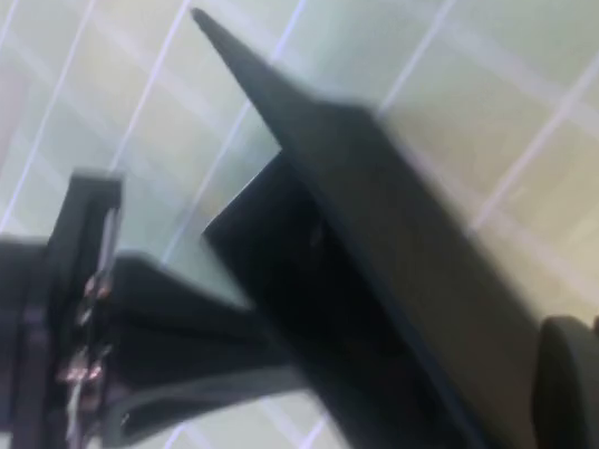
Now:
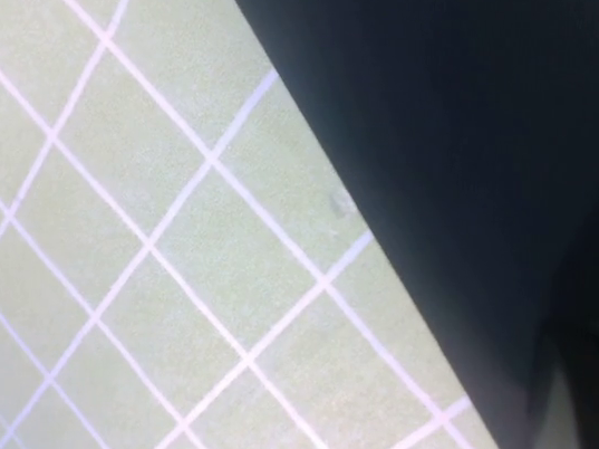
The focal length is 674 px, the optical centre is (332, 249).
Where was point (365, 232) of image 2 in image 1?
[325, 414]
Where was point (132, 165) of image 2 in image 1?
hidden
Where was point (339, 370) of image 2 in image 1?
out of view
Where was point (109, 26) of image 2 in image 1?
hidden
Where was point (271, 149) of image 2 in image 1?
hidden
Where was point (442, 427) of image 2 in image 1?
out of view
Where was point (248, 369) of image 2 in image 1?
out of view
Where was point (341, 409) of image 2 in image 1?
out of view
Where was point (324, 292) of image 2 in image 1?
out of view
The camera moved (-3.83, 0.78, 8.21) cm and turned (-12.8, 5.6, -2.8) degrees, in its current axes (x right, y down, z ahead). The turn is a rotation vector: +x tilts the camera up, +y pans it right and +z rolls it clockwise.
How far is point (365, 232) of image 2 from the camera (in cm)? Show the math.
In image 1: (325, 414)
Lens distortion: small
Without the rotation = (325, 414) rotated by (12.8, -5.6, 2.8) degrees = (255, 259)
Disparity in x = 255 - 365 = -110 px
Pixels from centre = 255 - 332 = -77 px
Depth = (focal length × move right - pixels from centre × move ahead) / disparity = (674 × (-3.83) - (-77) × 8.21) / (-110) = (-2581.42 - (-632.17)) / (-110) = -1949.25 / (-110) = 17.7 cm
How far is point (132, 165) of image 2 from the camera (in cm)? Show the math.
In image 1: hidden, so can't triangulate
Depth by eye ≈ 20.9 cm
